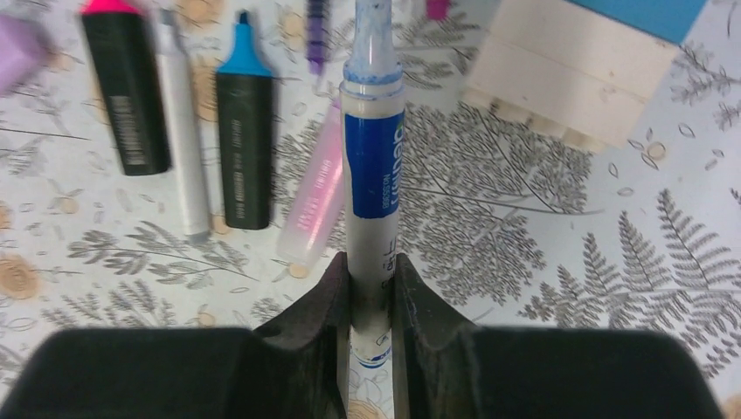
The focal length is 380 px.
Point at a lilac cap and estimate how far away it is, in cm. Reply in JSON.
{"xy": [22, 50], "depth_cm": 17.2}
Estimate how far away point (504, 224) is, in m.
0.186
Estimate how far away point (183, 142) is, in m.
0.183
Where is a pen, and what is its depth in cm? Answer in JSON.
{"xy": [176, 86], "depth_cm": 17.6}
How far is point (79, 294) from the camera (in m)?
0.223
